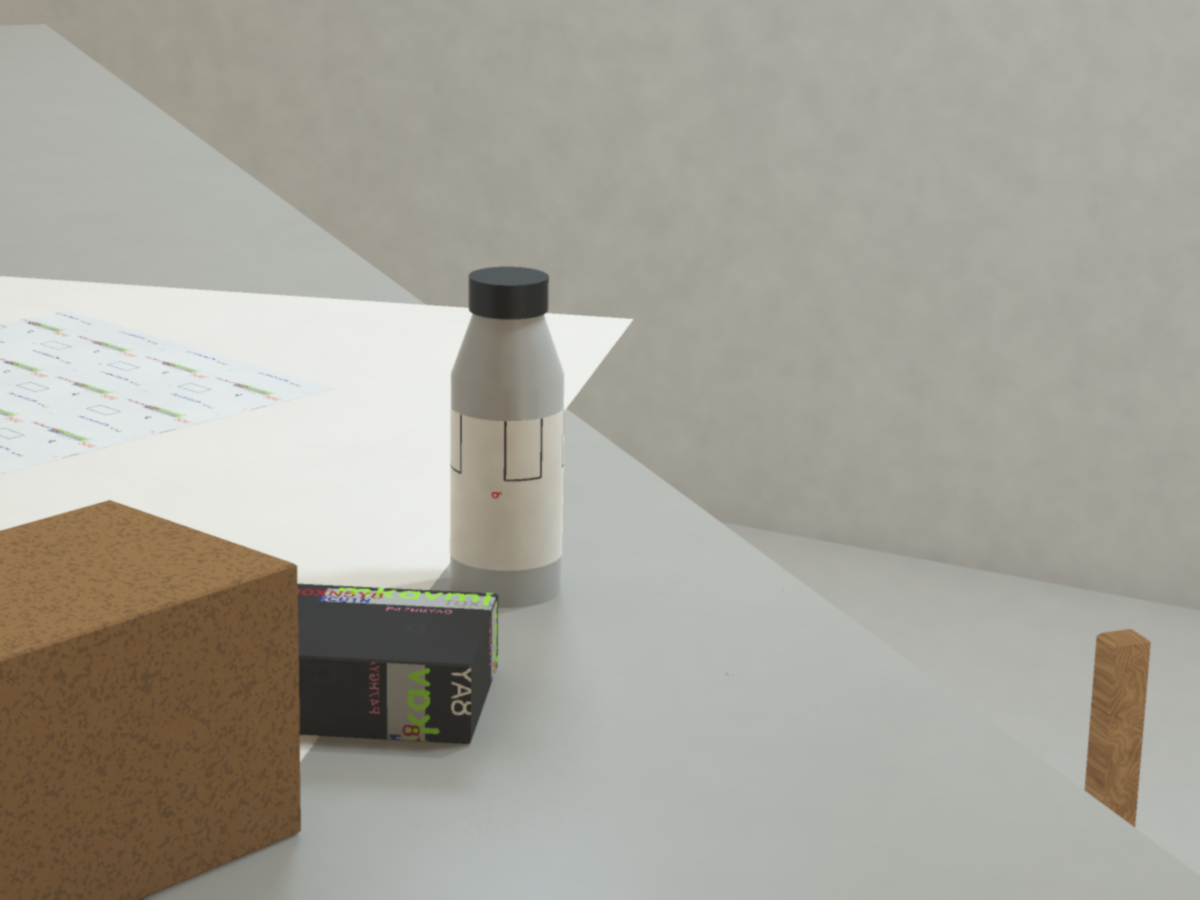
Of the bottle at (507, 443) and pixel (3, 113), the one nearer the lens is the bottle at (507, 443).
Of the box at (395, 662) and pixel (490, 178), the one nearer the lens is the box at (395, 662).
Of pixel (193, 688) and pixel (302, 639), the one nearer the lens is pixel (193, 688).
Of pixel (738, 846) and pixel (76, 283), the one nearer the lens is pixel (738, 846).
